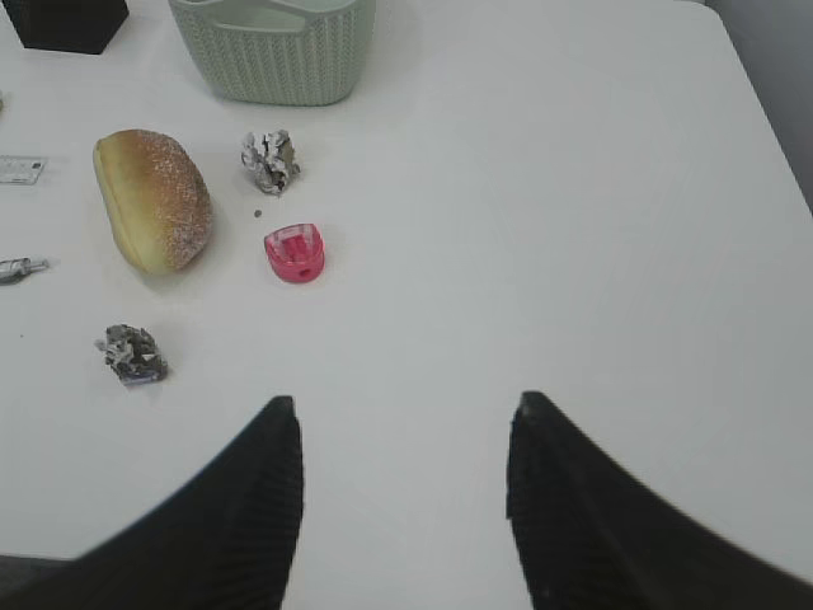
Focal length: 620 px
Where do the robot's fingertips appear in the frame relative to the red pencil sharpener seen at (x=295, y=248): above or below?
below

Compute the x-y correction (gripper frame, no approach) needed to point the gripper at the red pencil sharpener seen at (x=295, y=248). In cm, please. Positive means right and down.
-6.5, 7.6

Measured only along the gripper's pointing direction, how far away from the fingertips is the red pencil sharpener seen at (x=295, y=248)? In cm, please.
28.1

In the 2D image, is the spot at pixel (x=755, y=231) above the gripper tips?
yes

